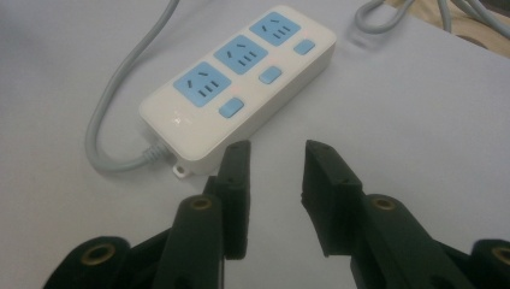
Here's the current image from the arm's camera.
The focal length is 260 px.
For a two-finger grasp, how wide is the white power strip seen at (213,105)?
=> Somewhere near 7 cm.
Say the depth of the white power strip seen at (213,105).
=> 19 cm or so.
